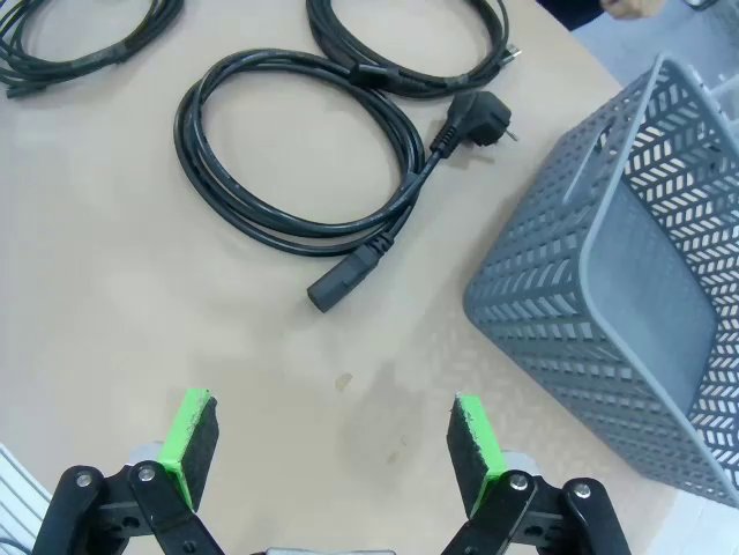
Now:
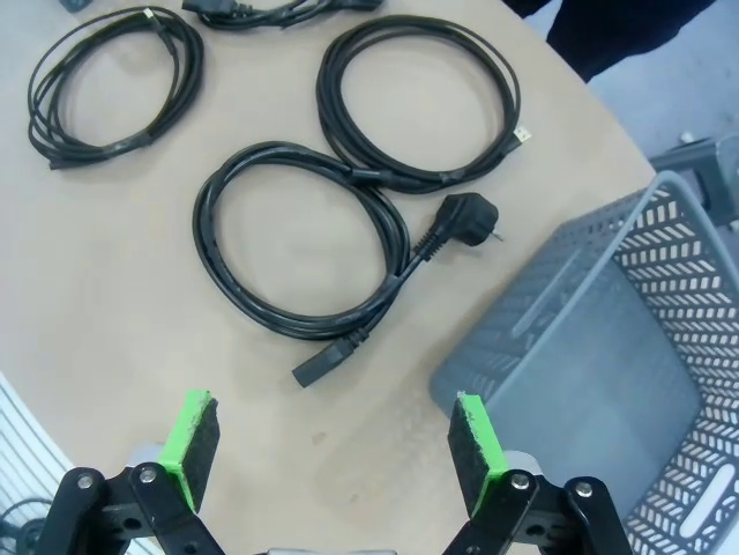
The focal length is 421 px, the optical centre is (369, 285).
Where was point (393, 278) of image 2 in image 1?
[412, 175]
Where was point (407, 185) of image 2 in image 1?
[412, 87]
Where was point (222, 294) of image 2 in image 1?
[211, 209]
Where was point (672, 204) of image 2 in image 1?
[673, 87]
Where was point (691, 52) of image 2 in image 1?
[621, 40]
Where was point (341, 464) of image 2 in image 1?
[374, 411]
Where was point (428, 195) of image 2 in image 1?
[434, 100]
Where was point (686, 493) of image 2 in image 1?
[731, 402]
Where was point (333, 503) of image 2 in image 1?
[368, 467]
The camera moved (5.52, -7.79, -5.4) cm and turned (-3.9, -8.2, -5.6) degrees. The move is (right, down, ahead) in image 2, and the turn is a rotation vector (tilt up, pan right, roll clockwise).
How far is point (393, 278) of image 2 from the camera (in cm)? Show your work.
In image 1: (412, 175)
Lens distortion: small
Corrected for the turn = (412, 175) rotated by (3.9, 8.2, 5.6) degrees = (488, 148)
Shift in y = 148 - 278 = -130 px
Pixels from centre = 148 - 285 = -137 px
Depth = (focal length * move down - pixels from centre * move ahead) / shift = (421 * (-7.79) - (-137) * (-5.4)) / (-130) = (-3279.59 - 739.8) / (-130) = -4019.39 / (-130) = 30.9 cm
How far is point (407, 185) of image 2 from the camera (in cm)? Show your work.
In image 1: (412, 87)
Lens distortion: too large to triangulate
Depth ~ 31.2 cm
